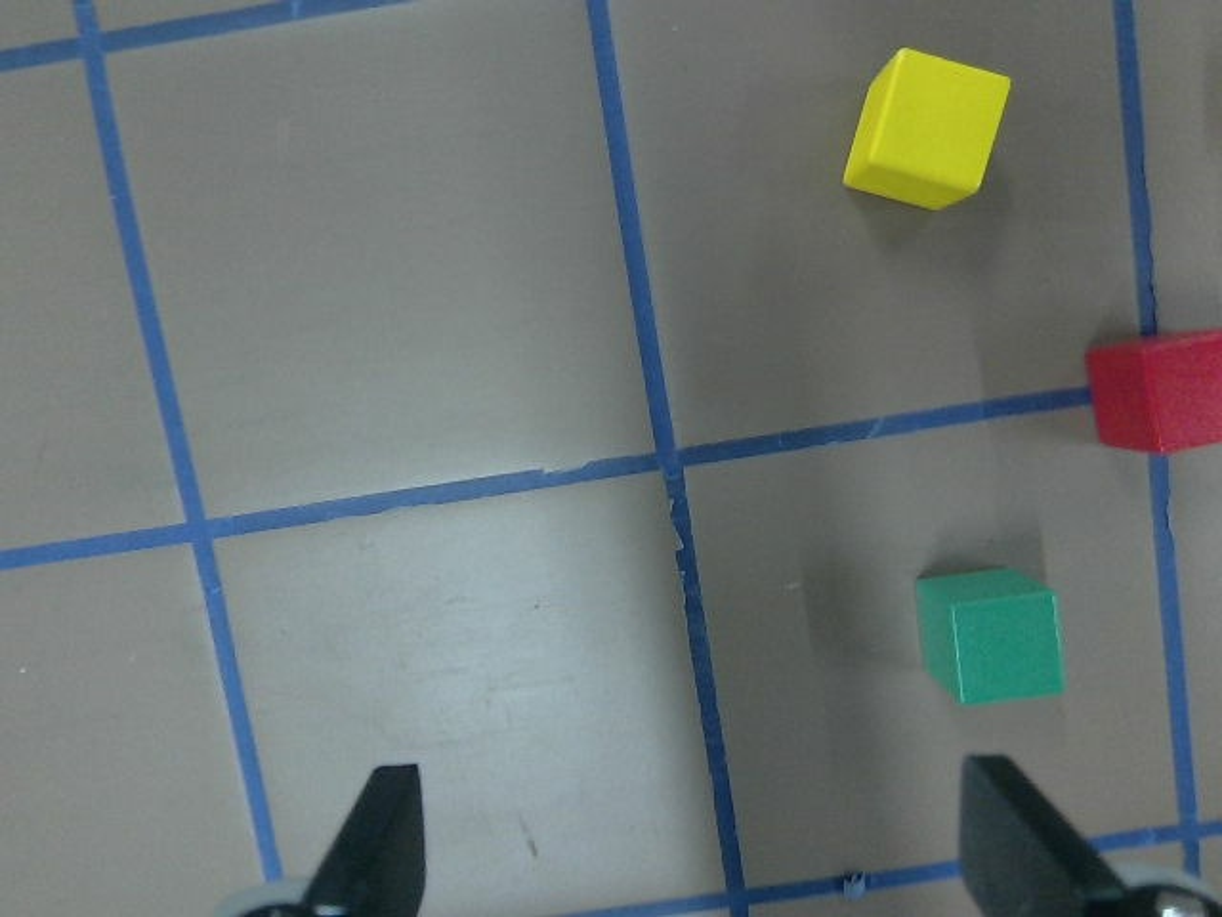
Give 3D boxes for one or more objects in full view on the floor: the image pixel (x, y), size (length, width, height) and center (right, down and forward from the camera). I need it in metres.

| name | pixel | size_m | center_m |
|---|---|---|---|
| yellow cube | [928, 125] | [0.054, 0.050, 0.060] | [0.134, -0.142, 0.394] |
| green cube | [988, 635] | [0.052, 0.052, 0.051] | [0.177, 0.082, 0.424] |

